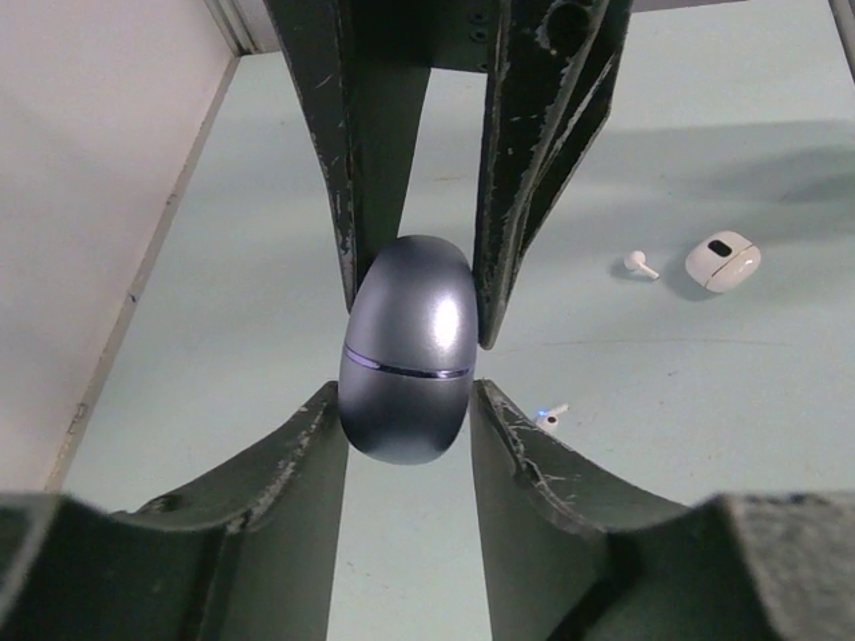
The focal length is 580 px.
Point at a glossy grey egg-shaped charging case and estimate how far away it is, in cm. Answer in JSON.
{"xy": [408, 341], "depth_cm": 11.8}
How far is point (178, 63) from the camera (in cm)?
70.5
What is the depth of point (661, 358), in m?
0.455
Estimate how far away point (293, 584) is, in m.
0.084
